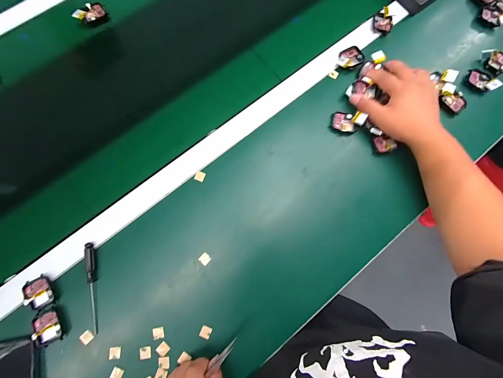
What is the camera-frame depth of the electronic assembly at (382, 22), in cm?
45.6
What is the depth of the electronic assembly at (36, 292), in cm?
34.1
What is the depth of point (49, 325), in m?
0.326
